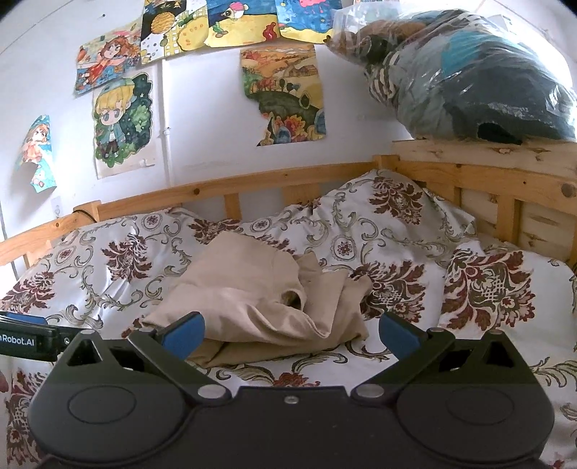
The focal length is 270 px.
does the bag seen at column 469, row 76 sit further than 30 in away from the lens No.
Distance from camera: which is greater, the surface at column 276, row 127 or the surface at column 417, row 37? surface at column 276, row 127
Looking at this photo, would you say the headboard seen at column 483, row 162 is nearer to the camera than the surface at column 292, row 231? Yes.
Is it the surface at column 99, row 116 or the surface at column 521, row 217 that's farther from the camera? surface at column 99, row 116
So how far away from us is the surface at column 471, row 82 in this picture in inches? 14.2
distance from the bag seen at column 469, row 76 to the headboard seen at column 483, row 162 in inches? 7.5
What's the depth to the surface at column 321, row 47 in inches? 29.9
